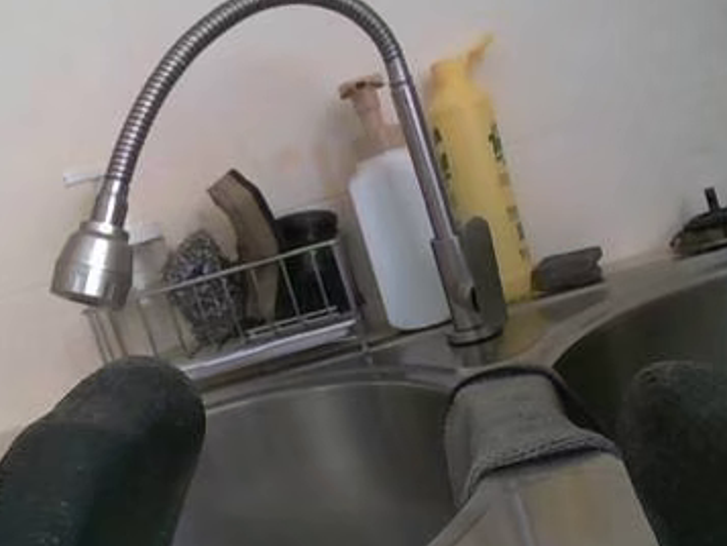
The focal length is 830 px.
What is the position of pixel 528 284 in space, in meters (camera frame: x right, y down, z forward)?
(0.125, 0.009, 0.636)

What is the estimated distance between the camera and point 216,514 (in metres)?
0.586

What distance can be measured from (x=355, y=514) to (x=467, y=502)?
0.265m

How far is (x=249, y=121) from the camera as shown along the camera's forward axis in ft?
2.195

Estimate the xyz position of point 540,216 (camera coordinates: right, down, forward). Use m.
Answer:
(0.140, -0.044, 0.664)

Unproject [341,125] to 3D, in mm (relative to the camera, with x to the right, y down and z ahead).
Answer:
(-18, -117, 664)

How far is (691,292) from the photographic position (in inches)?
21.99

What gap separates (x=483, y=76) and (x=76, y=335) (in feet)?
1.299

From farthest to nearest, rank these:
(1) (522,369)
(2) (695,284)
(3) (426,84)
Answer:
(3) (426,84) → (2) (695,284) → (1) (522,369)

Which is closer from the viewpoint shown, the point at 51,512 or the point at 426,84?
the point at 51,512

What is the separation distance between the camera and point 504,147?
0.657 metres

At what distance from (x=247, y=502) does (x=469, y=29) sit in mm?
393

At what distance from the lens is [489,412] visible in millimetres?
407

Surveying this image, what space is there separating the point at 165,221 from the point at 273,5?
233mm

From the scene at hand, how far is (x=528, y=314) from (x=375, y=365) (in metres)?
0.115

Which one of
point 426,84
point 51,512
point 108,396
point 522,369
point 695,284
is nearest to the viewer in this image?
point 51,512

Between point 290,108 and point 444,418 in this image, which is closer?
point 444,418

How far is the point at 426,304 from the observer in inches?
24.16

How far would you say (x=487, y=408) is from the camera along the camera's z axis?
0.416 m

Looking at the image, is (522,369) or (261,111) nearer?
(522,369)

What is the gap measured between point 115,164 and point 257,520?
10.96 inches

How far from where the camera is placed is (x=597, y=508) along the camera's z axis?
0.280 meters

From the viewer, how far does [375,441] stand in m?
0.549
